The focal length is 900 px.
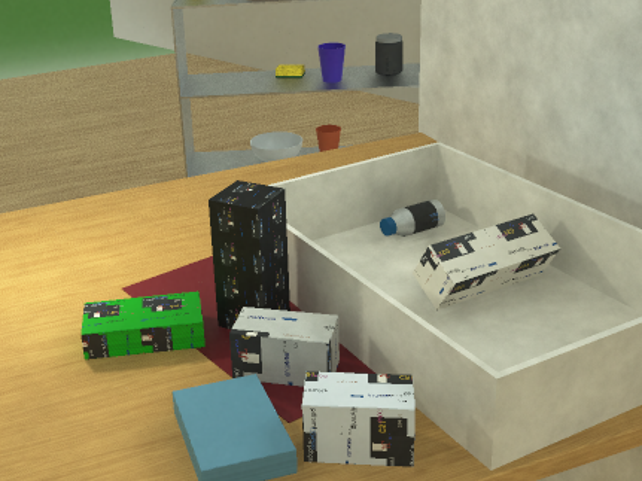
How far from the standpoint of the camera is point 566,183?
161.4 cm

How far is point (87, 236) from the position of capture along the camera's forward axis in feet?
5.175

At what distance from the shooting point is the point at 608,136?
1494 mm

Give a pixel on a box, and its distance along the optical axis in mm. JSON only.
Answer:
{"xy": [142, 325], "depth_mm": 1221}

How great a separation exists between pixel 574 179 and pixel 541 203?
20.2 centimetres

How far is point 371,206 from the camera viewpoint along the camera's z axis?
157.6cm

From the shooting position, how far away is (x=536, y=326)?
4.201 feet

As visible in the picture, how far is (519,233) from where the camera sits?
53.45 inches

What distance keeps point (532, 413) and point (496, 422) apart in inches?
2.02

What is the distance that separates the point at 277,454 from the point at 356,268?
19.53 inches

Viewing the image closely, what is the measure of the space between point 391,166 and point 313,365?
526 millimetres

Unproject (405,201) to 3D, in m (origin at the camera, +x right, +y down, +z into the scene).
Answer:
(0.148, -0.069, 1.614)

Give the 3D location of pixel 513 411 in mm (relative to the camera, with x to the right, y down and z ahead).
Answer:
(204, 183, 1003)

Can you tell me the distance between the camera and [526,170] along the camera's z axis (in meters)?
1.708

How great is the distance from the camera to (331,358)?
1147 millimetres
